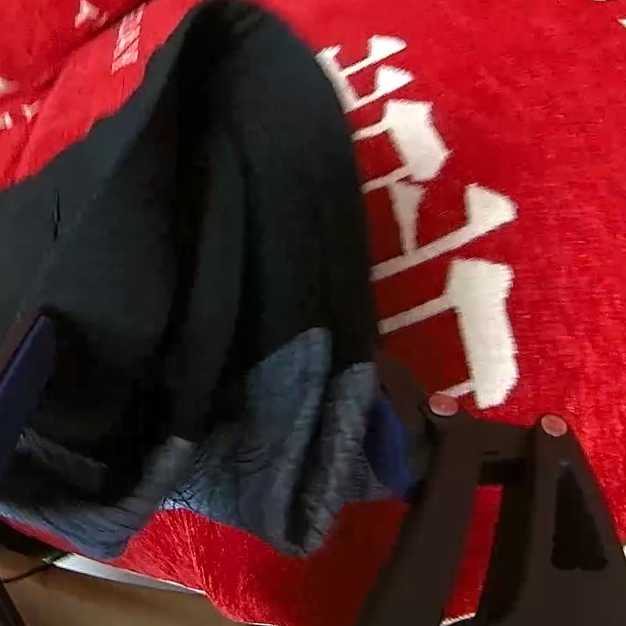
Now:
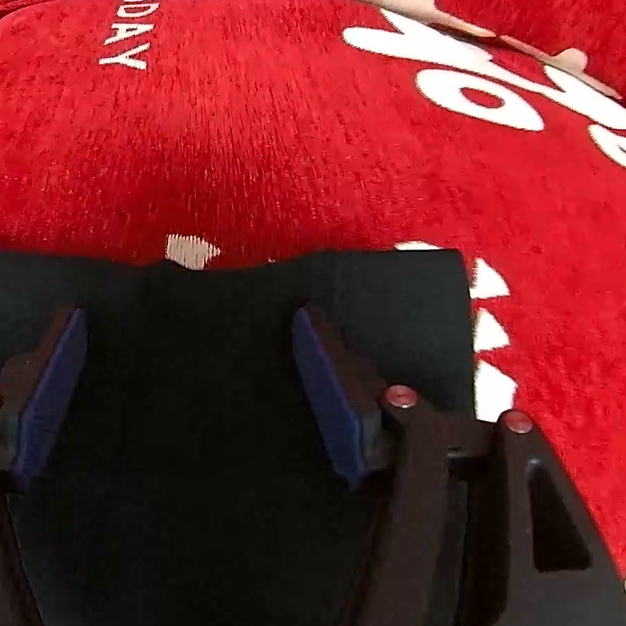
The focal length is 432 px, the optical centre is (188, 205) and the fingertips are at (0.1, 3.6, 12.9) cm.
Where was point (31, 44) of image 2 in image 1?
[73, 84]
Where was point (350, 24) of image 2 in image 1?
out of view
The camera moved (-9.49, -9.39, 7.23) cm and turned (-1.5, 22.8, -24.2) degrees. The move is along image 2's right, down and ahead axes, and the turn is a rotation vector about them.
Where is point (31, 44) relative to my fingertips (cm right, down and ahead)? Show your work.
In image 1: (73, 84)
Lens distortion: too large to triangulate
Estimated depth ≈ 29.5 cm
Right of the camera ≈ -11.8 cm
Down from the camera ≈ -12.1 cm
Offset = (right, down, depth) - fingertips = (-11.8, -12.1, 29.5) - (0.1, 3.6, 12.9) = (-11.9, -15.7, 16.6) cm
Between the fingers? no
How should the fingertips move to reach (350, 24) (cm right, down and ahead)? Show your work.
In image 1: out of view, so can't triangulate
Estimated depth ≈ 28.6 cm
Right of the camera ≈ 12.2 cm
Down from the camera ≈ -13.5 cm
Offset = (right, down, depth) - fingertips = (12.2, -13.5, 28.6) - (0.1, 3.6, 12.9) = (12.1, -17.1, 15.7) cm
Between the fingers? no
